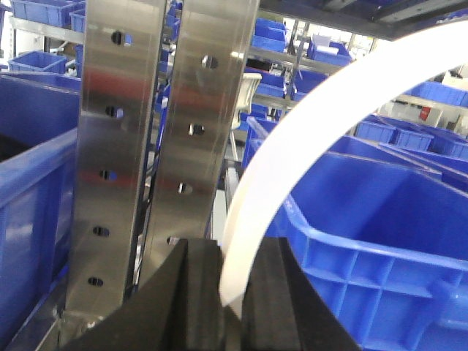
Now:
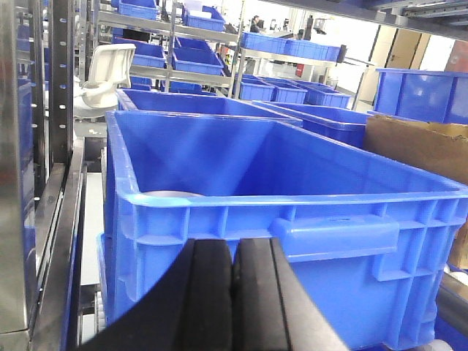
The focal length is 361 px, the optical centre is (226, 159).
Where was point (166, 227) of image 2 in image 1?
[331, 264]
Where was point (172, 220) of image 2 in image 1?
[337, 259]
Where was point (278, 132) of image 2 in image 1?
[415, 183]
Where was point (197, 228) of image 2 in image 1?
[358, 271]
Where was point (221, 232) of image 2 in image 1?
[381, 280]
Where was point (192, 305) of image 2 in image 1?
on the gripper
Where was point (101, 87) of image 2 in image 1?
hidden
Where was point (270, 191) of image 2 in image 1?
[397, 243]
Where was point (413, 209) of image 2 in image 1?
out of view
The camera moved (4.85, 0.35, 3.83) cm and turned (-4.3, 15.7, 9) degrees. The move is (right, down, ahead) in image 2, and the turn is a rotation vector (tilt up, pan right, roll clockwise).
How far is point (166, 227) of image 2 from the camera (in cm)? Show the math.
In image 1: (331, 264)
Lens distortion: small
Without the rotation = (331, 264) rotated by (4.3, -15.7, -9) degrees = (241, 222)
Disparity in x = 241 - 166 = 75 px
Pixels from centre = 241 - 226 = 15 px
Depth = (focal length * move right - pixels from centre * move ahead) / disparity = (361 * 4.85 - 15 * 3.83) / 75 = (1750.85 - 57.45) / 75 = 1693.4 / 75 = 22.6 cm
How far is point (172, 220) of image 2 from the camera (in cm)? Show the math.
In image 1: (337, 259)
Lens distortion: small
Without the rotation = (337, 259) rotated by (4.3, -15.7, -9) degrees = (245, 216)
Disparity in x = 245 - 172 = 73 px
Pixels from centre = 245 - 226 = 19 px
Depth = (focal length * move right - pixels from centre * move ahead) / disparity = (361 * 4.85 - 19 * 3.83) / 73 = (1750.85 - 72.77) / 73 = 1678.08 / 73 = 23.0 cm
